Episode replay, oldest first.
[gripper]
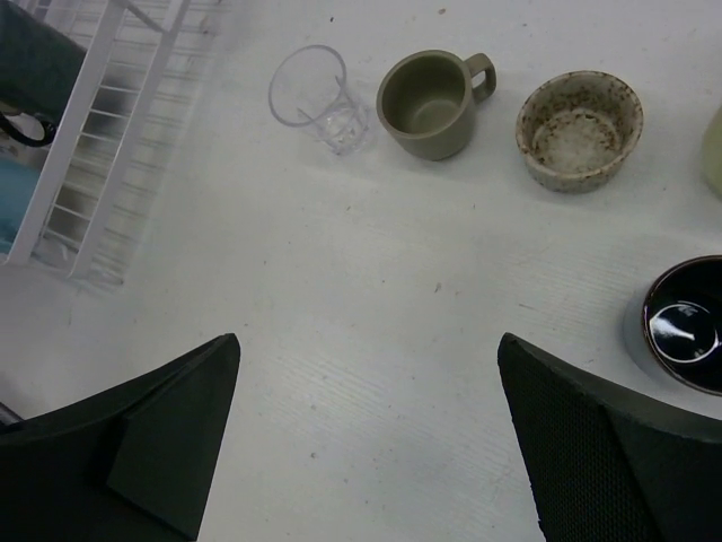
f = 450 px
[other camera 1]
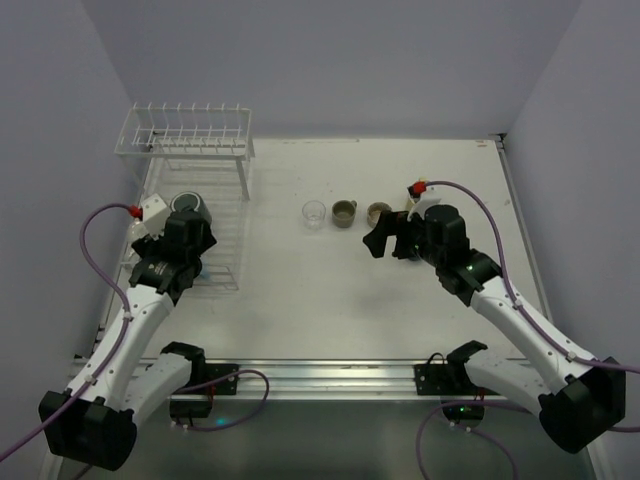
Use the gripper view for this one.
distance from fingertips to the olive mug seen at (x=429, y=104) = 10 inches
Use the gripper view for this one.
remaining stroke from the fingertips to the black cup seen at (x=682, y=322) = 3 inches
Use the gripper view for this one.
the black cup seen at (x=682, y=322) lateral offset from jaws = right: 7 inches
